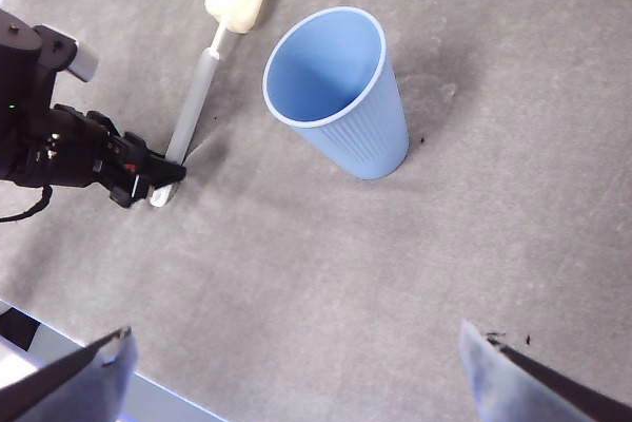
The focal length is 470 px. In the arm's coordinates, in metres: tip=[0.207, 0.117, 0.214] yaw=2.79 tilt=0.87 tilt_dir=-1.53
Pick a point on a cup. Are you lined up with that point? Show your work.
Cup: pixel (329, 81)
Going straight down, the gripper lands at: (433, 409)
Gap right in the image ≈ -0.040 m
Gap up in the image ≈ 0.226 m
Image right, in the arm's axes = (cos(yaw), sin(yaw)) = (cos(2.79), sin(2.79)) = (-0.939, 0.344)
Image up, in the arm's axes = (-sin(yaw), cos(yaw)) = (-0.344, -0.939)
Move = gap right × image right + gap up × image up = -0.040 × (-0.939, 0.344) + 0.226 × (-0.344, -0.939) = (-0.040, -0.226) m
New position = tip + move = (0.207, 0.117) + (-0.040, -0.226) = (0.167, -0.109) m
Length of the move = √((-0.040)² + (-0.226)²) = 0.230 m
Lined up (within 0.02 m)? 0.230 ≥ 0.02, so no
